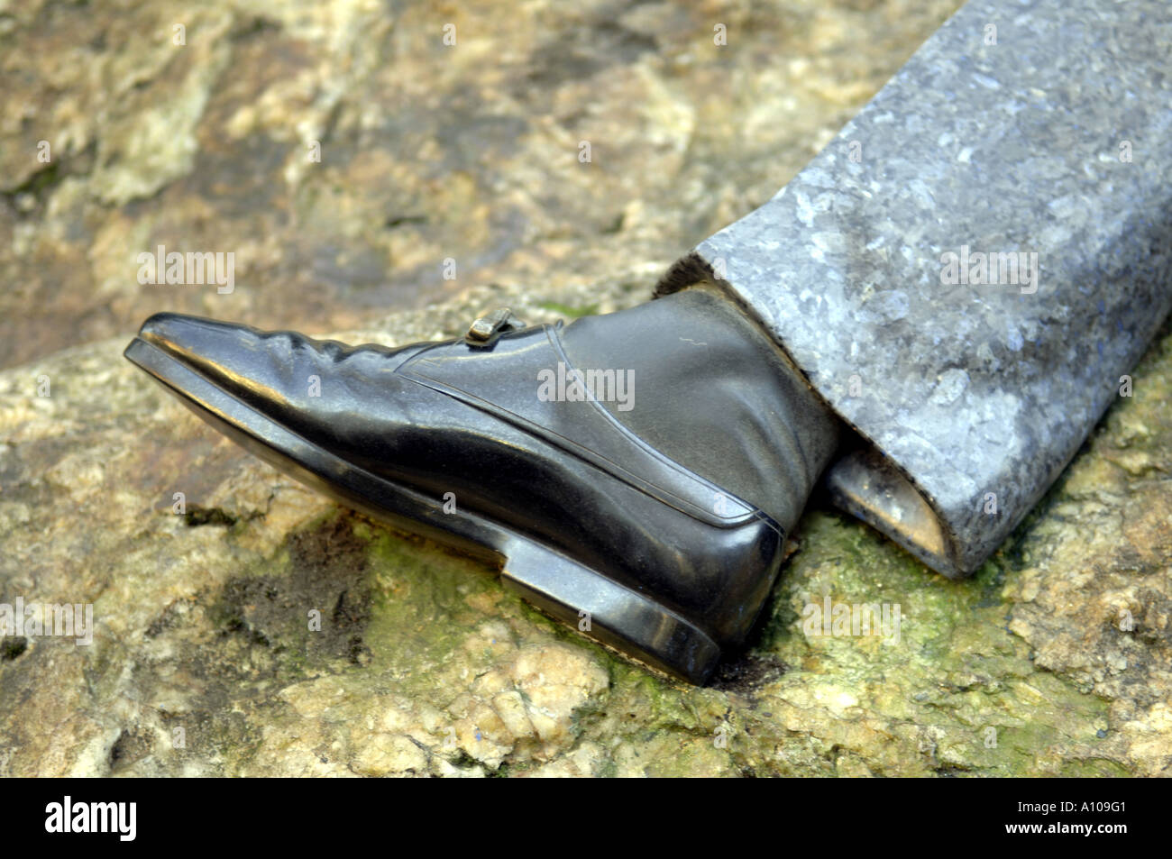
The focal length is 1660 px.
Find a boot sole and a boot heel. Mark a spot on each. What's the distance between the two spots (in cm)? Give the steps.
Boot sole: pixel (453, 530), depth ≈ 76.3 cm
Boot heel: pixel (608, 612), depth ≈ 73.3 cm
Difference in the image plane ≈ 7.9 cm
Depth difference = 76.3 - 73.3 = 3.0 cm
Distance = √(difference in the image plane² + depth difference²) = √(7.9² + 3.0²) = 8.5 cm
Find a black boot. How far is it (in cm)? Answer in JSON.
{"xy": [547, 452], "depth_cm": 73.6}
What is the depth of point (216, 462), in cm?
85.9
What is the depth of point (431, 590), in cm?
79.9
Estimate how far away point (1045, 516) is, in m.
0.795
